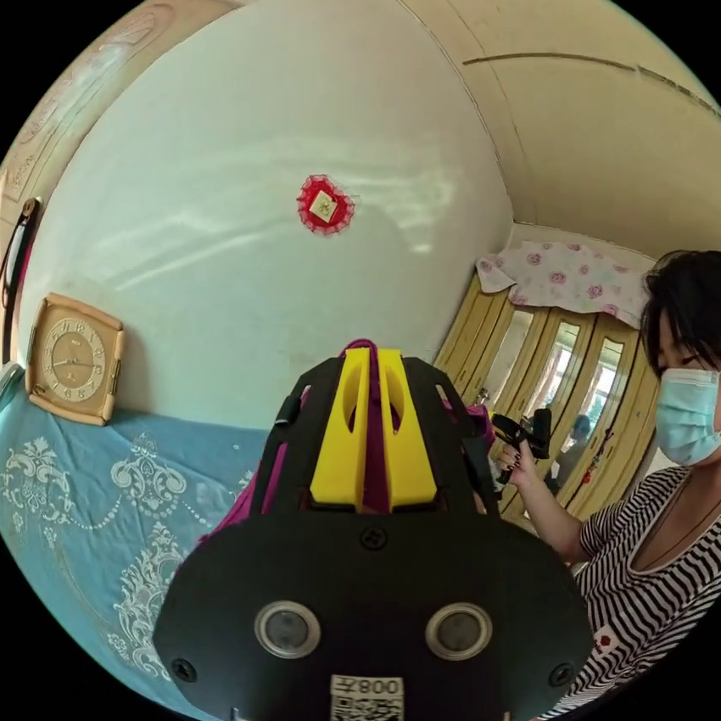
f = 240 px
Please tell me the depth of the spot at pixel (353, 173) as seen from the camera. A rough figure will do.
119 cm
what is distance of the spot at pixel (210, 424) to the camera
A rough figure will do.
122 cm
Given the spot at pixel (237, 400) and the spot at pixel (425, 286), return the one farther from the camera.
the spot at pixel (425, 286)
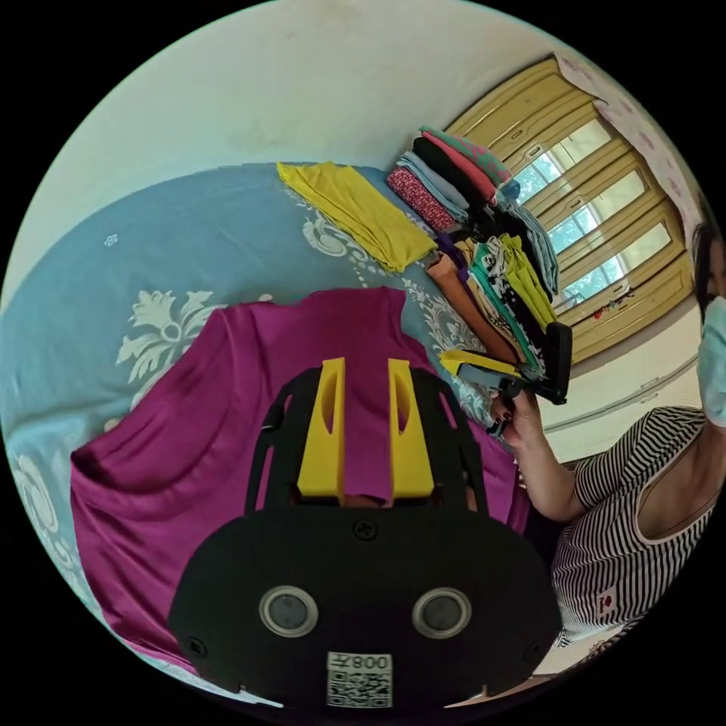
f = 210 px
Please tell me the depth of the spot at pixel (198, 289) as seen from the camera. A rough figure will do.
26 cm
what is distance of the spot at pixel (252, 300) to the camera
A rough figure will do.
31 cm
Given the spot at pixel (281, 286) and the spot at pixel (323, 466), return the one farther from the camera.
the spot at pixel (281, 286)
